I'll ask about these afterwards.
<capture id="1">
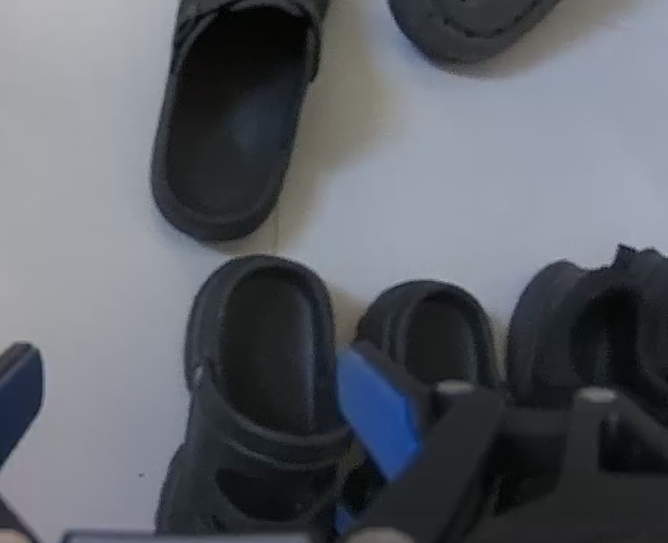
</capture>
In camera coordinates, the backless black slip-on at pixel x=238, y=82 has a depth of 47 centimetres.
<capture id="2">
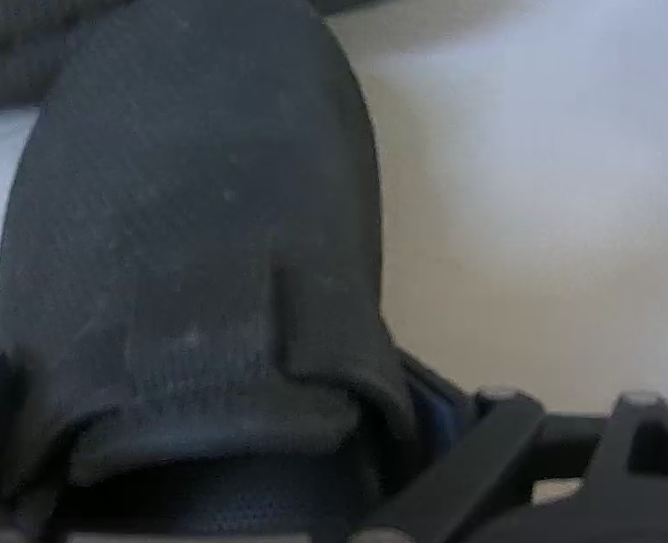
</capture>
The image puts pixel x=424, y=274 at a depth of 27 centimetres.
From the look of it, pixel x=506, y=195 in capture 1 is 55 centimetres from the camera.
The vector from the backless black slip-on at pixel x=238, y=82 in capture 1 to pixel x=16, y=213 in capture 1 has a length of 19 centimetres.
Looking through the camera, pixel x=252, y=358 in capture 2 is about 10 centimetres away.
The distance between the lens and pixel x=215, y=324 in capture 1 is 40 centimetres.
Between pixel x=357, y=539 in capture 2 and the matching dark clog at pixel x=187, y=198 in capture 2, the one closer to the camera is pixel x=357, y=539 in capture 2.
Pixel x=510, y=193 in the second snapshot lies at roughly 30 centimetres from the camera.
